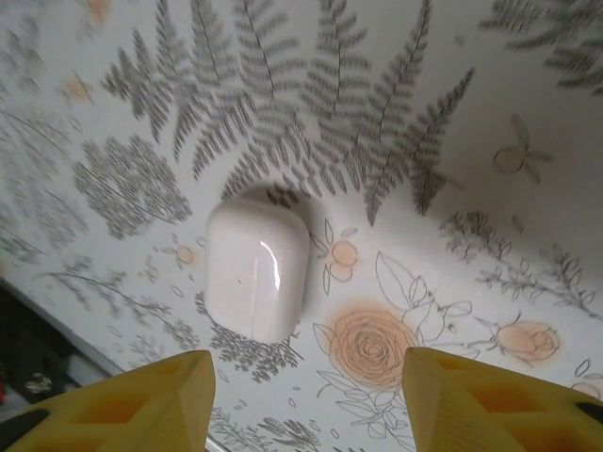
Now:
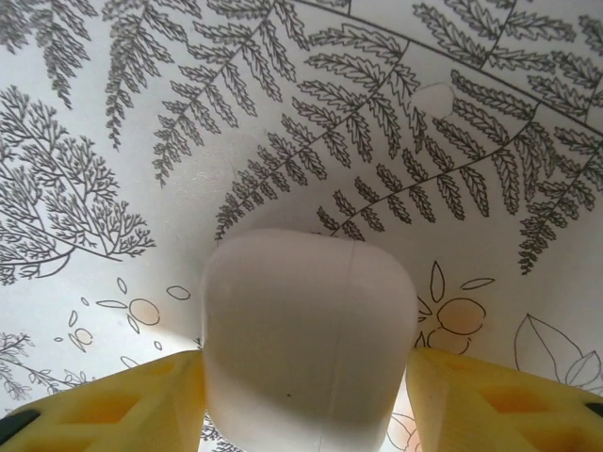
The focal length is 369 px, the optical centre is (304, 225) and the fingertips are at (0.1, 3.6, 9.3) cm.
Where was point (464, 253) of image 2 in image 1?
[339, 214]
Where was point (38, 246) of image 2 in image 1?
[137, 216]
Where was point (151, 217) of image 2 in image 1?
[190, 198]
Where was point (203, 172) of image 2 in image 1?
[215, 173]
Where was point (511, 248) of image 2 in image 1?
[361, 210]
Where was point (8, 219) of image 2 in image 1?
[125, 201]
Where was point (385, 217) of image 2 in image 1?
[298, 195]
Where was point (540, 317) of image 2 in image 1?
[386, 254]
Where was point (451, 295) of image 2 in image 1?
[337, 240]
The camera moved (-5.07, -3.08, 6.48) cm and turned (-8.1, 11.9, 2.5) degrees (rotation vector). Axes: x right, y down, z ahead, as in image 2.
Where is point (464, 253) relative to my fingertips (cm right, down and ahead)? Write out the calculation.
Same point in image 1: (339, 214)
Lens distortion: small
With the camera's turn undone = (339, 214) rotated by (8.1, -11.9, -2.5) degrees = (260, 161)
Shift in x = 260 - 464 = -204 px
Pixels from centre = 260 - 304 = -44 px
Depth = (focal length · move right - pixels from centre · move ahead) / shift = (369 · (-5.07) - (-44) · 6.48) / (-204) = (-1870.83 - (-285.12)) / (-204) = -1585.71 / (-204) = 7.8 cm
Right of the camera = (x - centre x) · depth / focal length = (464 - 304) · 7.8 / 369 = 3.4 cm
Down from the camera = (y - centre y) · depth / focal length = (253 - 225) · 7.8 / 369 = 0.6 cm
From the fingertips = (right, down, depth) - fingertips = (3.4, 0.6, 7.8) - (0.1, 3.6, 9.3) = (3.3, -3.0, -1.5) cm
Would the fingertips close on that exact spot? no
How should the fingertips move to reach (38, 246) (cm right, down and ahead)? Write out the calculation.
Same point in image 1: (137, 216)
Lens distortion: small
With the camera's turn undone = (137, 216) rotated by (8.1, -11.9, -2.5) degrees = (29, 169)
Shift in y = 169 - 246 = -77 px
Pixels from centre = 169 - 225 = -56 px
Depth = (focal length · move down - pixels from centre · move ahead) / shift = (369 · (-3.08) - (-56) · 6.48) / (-77) = (-1136.52 - (-362.88)) / (-77) = -773.64 / (-77) = 10.0 cm
Right of the camera = (x - centre x) · depth / focal length = (38 - 304) · 10.0 / 369 = -7.2 cm
Down from the camera = (y - centre y) · depth / focal length = (246 - 225) · 10.0 / 369 = 0.6 cm
From the fingertips = (right, down, depth) - fingertips = (-7.2, 0.6, 10.0) - (0.1, 3.6, 9.3) = (-7.3, -3.0, 0.7) cm
Would the fingertips close on that exact spot? no
